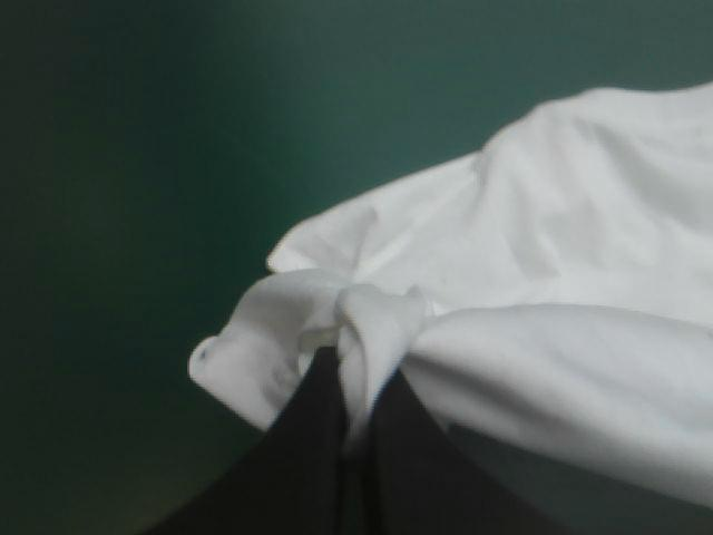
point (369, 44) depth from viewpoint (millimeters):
350
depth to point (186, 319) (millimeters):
313
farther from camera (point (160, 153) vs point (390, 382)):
point (160, 153)
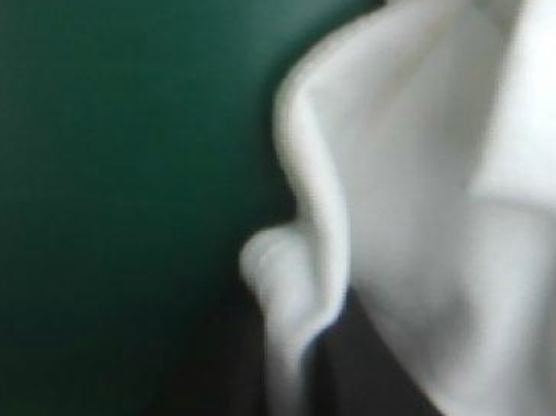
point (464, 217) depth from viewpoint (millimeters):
103
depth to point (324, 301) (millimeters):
107
